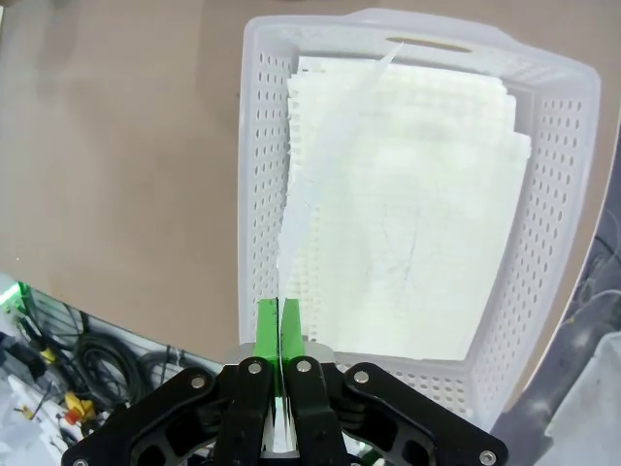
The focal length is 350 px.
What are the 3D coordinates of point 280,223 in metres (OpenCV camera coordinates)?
(-0.025, -0.014, 0.289)

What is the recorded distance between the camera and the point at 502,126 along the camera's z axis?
0.736 ft

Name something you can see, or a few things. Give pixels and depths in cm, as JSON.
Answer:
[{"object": "white perforated plastic basket", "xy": [254, 194], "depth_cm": 22.4}, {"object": "thin white paper sheet", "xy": [310, 175], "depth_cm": 26.3}]

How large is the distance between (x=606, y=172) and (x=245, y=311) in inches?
12.42

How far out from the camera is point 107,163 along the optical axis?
0.315 metres

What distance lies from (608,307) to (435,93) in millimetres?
1483

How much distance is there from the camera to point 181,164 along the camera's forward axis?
297 mm

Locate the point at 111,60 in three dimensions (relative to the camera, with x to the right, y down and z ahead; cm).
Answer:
(-19.7, -17.7, 27.5)

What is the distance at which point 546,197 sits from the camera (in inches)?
7.96

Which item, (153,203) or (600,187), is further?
(153,203)

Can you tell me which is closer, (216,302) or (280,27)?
(280,27)

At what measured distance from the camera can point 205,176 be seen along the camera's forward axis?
296 millimetres

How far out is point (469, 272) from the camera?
26.8 cm

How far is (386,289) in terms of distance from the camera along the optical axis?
0.949ft

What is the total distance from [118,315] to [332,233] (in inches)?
11.62

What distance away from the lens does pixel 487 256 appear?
26.1cm

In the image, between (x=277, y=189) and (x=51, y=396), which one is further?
(x=51, y=396)

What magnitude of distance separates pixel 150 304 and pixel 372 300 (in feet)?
0.803
